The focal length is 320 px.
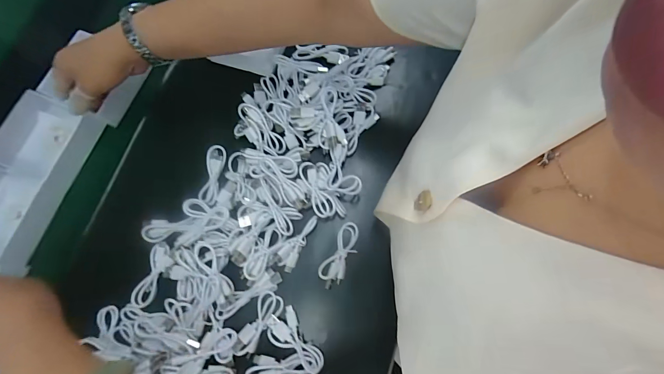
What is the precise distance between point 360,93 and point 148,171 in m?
0.421

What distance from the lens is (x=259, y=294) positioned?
0.359 m

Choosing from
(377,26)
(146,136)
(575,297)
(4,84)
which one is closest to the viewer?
(575,297)

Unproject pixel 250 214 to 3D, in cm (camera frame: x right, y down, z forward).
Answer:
(-9.5, 3.2, 37.3)

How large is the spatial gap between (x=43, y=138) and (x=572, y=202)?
57.9cm

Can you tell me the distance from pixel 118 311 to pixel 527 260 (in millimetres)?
403

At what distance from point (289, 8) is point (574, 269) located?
11.23 inches

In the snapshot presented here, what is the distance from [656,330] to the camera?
0.117 meters

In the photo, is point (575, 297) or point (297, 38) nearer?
point (575, 297)

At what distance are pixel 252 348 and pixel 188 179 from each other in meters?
0.388

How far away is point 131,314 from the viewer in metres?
0.358

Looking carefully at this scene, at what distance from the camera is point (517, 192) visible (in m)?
0.199

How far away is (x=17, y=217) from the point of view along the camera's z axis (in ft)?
1.329

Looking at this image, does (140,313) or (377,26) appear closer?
(377,26)

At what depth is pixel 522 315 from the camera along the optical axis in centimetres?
16.0

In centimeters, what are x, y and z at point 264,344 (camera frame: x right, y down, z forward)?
(-7.4, 17.2, 35.2)

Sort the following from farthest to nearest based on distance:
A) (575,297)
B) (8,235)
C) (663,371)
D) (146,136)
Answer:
(146,136)
(8,235)
(575,297)
(663,371)

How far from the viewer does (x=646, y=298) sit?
4.90 inches

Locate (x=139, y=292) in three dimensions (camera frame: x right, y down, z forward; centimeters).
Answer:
(-21.4, 11.7, 35.8)

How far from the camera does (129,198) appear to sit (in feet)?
1.949

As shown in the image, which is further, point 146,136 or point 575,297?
point 146,136

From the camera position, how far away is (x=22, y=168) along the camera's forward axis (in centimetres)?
41.8

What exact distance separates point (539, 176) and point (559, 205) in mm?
25
